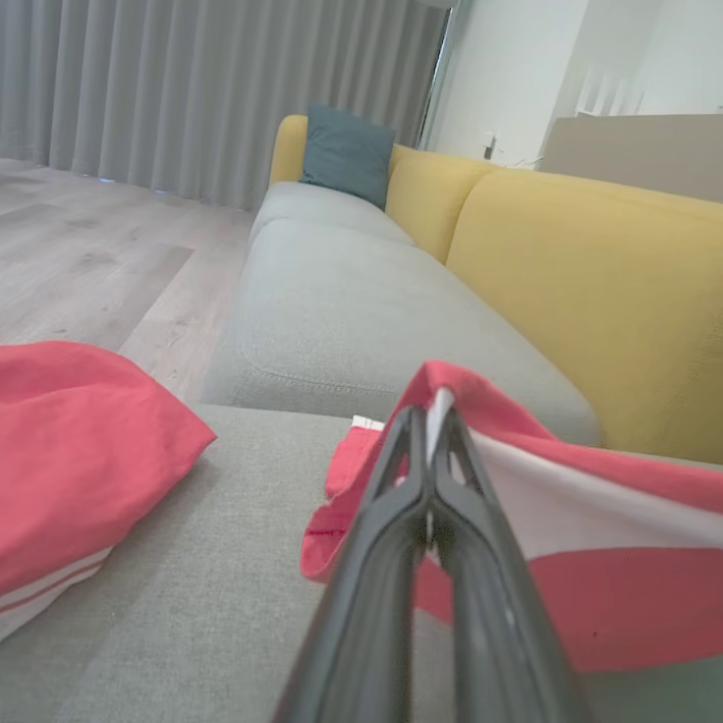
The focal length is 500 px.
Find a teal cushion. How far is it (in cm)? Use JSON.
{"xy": [345, 152], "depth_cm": 258.6}
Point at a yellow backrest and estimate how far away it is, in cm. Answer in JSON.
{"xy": [651, 316], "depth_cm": 75.7}
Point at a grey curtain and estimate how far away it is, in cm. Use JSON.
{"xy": [160, 82], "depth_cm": 304.1}
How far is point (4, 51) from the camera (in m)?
2.769
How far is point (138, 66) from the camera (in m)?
2.974
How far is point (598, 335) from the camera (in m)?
0.861
